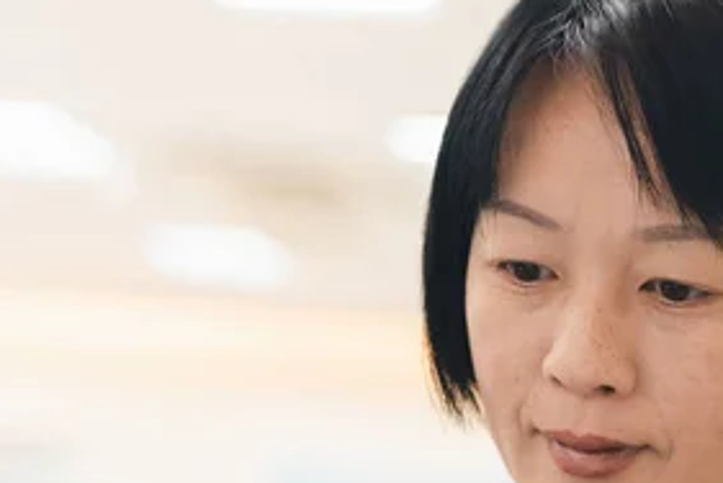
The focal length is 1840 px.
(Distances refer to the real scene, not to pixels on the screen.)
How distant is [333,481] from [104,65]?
3.38 m

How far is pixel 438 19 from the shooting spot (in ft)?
13.6

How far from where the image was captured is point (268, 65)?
4.70m

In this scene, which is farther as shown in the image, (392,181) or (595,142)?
(392,181)

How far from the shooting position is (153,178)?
6.14 m

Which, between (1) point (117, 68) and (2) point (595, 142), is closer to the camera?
(2) point (595, 142)

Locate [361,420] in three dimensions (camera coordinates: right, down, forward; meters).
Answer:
(0.00, 0.82, 8.42)

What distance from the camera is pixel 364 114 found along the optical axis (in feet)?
16.4

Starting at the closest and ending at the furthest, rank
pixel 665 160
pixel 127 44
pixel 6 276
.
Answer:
1. pixel 665 160
2. pixel 127 44
3. pixel 6 276

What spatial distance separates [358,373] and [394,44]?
4273 mm

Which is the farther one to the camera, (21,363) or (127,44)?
(21,363)

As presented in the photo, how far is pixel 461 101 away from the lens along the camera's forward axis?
2.66 feet

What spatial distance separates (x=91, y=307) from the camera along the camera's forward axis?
29.2 feet

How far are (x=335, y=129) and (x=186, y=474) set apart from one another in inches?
143

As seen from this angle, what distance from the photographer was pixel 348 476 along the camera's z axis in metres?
8.01

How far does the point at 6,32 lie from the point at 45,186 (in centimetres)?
178

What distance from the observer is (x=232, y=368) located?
28.6 feet

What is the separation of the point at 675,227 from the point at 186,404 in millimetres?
8062

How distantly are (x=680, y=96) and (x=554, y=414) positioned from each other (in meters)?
0.14

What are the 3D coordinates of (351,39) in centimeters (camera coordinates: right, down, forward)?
(-2, -48, 439)

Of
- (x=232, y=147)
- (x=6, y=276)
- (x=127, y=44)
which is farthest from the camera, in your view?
(x=6, y=276)

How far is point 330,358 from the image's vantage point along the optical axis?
8.58m

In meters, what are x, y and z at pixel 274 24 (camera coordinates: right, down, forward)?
(-0.21, -0.51, 4.36)
